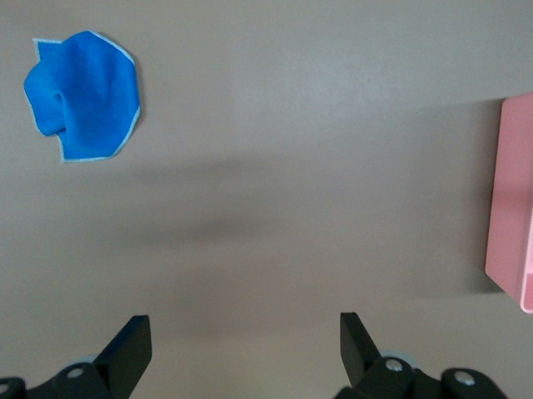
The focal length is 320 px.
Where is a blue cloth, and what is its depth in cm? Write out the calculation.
Pixel: (80, 87)
Edge pixels: (74, 35), (90, 160)
Size in pixels = √((90 - 74)² + (160 - 35)²) = 126 px
Real size ≈ 18.6 cm
Distance = focal length × real size / size in pixels = 320 × 18.6 / 126 = 47.2 cm
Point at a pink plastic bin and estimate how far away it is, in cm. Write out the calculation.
Pixel: (510, 248)
Edge pixels: (509, 98), (509, 294)
Size in pixels = 294 - 98 = 196 px
Real size ≈ 30.1 cm
Distance = focal length × real size / size in pixels = 320 × 30.1 / 196 = 49.1 cm
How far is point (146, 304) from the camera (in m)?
0.602
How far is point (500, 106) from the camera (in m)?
0.499
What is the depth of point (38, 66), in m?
0.463
